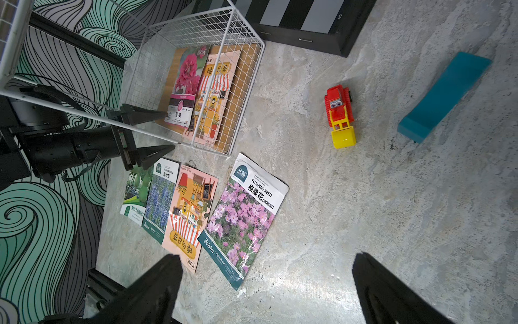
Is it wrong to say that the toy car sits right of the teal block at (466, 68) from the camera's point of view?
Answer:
yes
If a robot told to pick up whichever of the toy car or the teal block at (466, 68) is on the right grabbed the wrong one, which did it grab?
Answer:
the toy car
